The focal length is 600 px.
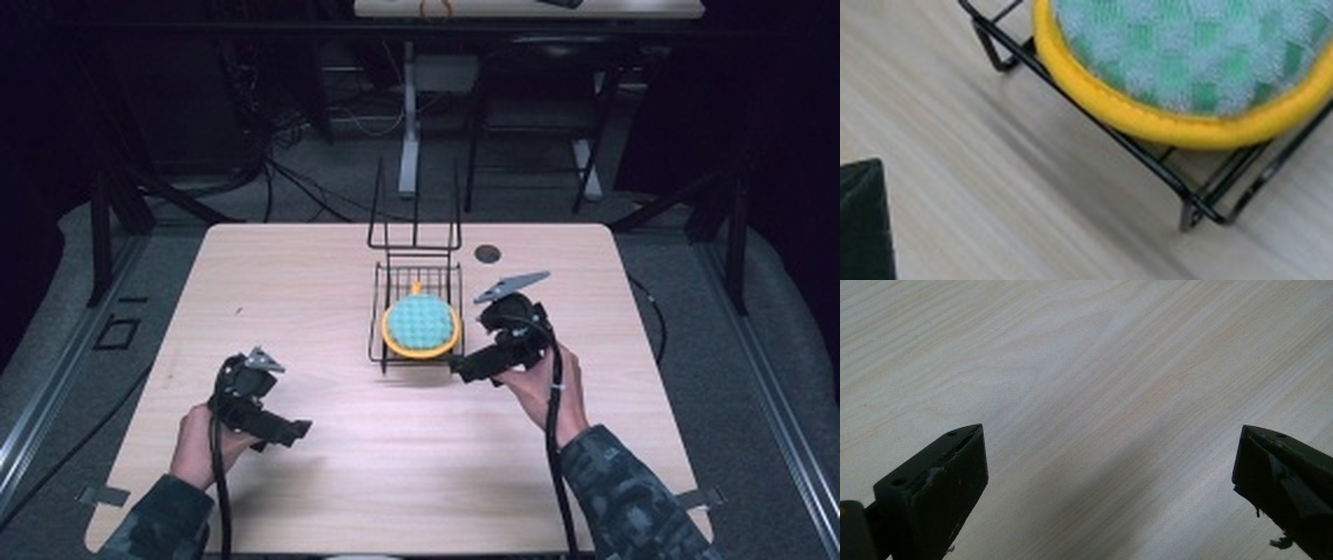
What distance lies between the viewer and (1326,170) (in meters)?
0.236

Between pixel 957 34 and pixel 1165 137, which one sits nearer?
pixel 1165 137

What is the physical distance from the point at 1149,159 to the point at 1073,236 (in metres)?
0.055

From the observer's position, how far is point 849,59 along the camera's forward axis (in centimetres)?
28.4

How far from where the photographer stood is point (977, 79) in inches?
10.69

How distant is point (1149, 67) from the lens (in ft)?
0.626

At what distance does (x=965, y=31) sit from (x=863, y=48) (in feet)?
0.157

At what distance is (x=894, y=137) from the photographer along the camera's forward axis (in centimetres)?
26.4

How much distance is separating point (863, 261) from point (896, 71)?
20.9cm

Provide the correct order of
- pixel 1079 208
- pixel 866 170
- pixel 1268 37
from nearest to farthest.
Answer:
pixel 866 170, pixel 1268 37, pixel 1079 208

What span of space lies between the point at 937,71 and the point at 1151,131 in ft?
0.408

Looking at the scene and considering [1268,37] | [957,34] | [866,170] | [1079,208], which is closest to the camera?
[866,170]

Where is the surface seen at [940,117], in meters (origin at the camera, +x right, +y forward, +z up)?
(-0.062, 0.265, 0.010)

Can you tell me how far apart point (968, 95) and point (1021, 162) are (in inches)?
1.62

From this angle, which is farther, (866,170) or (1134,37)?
(1134,37)

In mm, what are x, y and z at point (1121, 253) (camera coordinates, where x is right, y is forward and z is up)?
(14, 231, -44)

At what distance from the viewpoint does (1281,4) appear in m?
0.192

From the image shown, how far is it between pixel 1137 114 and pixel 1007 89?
9.1 centimetres

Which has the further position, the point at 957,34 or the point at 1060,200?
the point at 957,34

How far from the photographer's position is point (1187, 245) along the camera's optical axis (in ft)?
0.753

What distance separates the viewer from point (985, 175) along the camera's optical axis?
0.251m

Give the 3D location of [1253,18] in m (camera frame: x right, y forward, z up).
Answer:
(0.054, 0.192, 0.040)

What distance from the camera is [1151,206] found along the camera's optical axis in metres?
0.237
